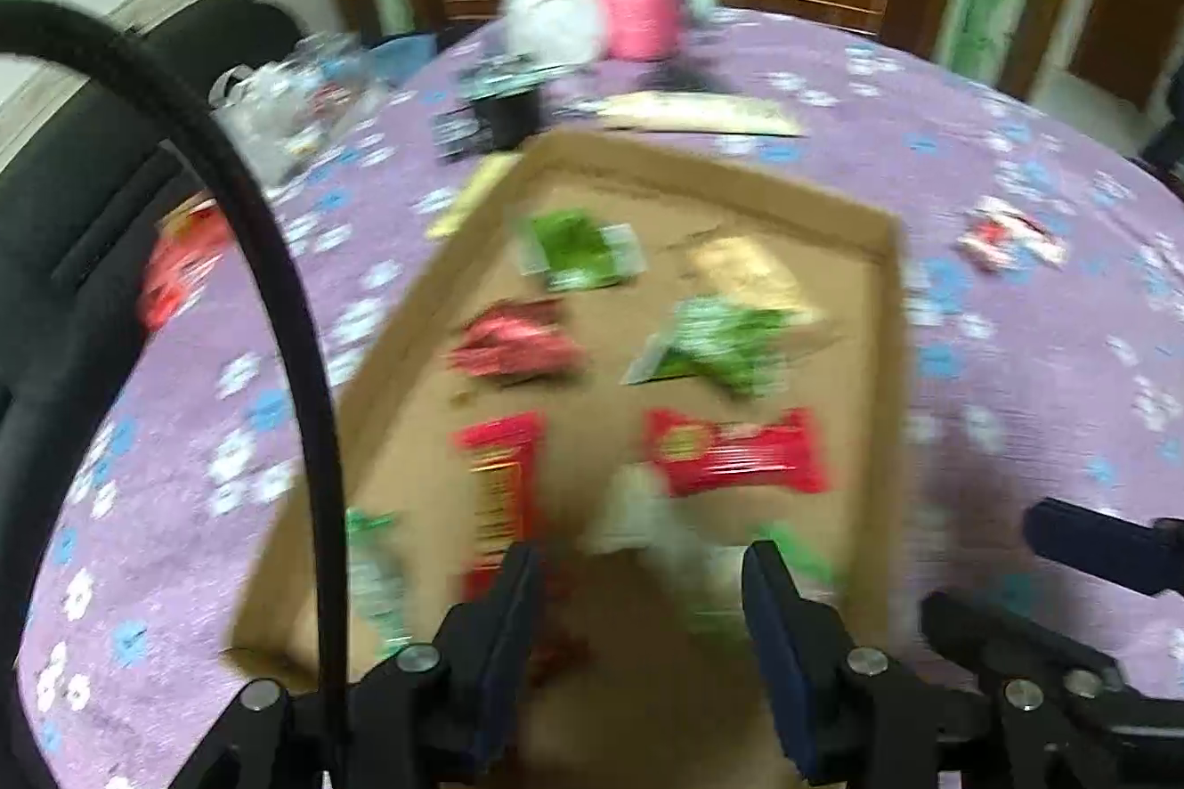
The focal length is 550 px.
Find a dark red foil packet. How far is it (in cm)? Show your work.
Position in the image: (697, 454)
Edges: (646, 452), (818, 451)
Apparent size = sqrt((818 - 646)^2 + (452 - 451)^2) = 172 px
Actual size ≈ 6.5 cm
Depth = focal length * actual size / apparent size = 550 * 6.5 / 172 = 20.8 cm
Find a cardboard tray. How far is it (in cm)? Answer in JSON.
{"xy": [647, 760], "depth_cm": 15.8}
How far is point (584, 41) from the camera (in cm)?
36.0
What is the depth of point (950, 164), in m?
0.349
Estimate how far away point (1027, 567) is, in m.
0.194
